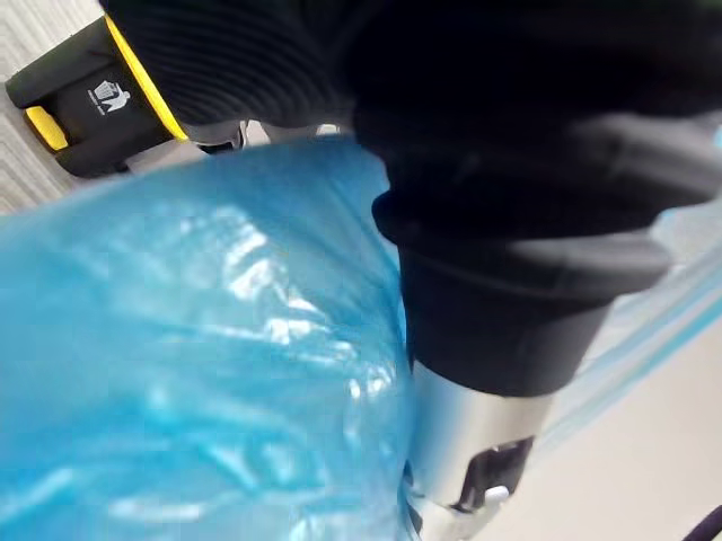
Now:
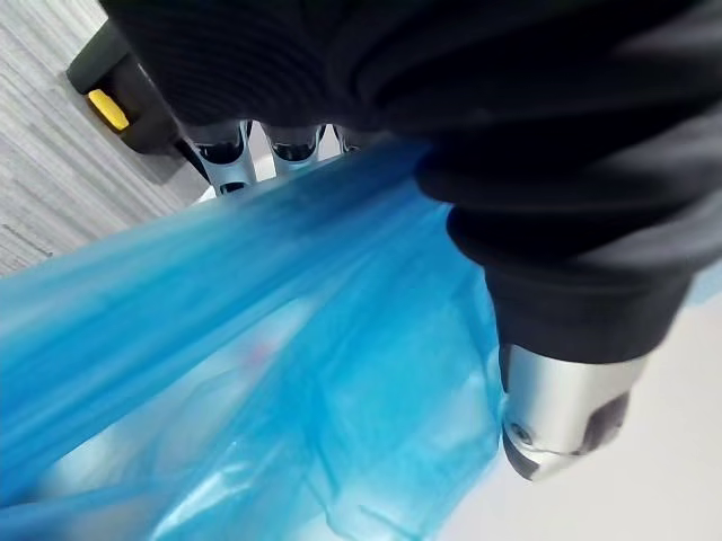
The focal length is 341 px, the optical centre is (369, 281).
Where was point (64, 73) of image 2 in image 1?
[3, 84]
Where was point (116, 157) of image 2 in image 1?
[46, 177]
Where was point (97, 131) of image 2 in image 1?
[29, 148]
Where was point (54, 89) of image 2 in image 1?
out of view
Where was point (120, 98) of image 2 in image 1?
[62, 118]
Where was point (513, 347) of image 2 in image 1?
on the gripper
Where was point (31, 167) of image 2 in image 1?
out of view
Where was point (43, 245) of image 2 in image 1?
out of view
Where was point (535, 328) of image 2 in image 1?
on the gripper
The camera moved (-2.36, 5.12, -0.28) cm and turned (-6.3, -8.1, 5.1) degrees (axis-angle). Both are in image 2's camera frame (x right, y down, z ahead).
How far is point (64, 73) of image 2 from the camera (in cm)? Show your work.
Match in image 1: (3, 84)
Lens distortion: too large to triangulate
Depth by eye ≈ 98.1 cm
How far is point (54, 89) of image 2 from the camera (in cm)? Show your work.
Match in image 1: out of view, so can't triangulate
Depth by eye ≈ 92.5 cm
